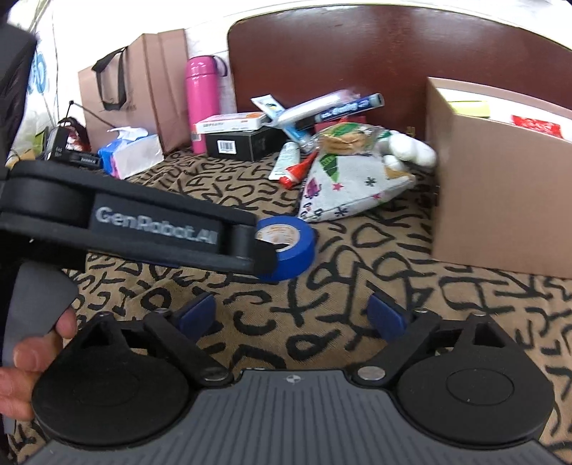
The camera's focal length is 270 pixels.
So how far away from us is the point at (209, 25) in this picture in inches? Just the number.
Answer:
15.4
So how far away from us is the point at (304, 60) in this picture in inches? Just the number.
Answer:
14.7
So how far away from us is the point at (425, 48) in this picture in inches? Just the number.
Answer:
11.3
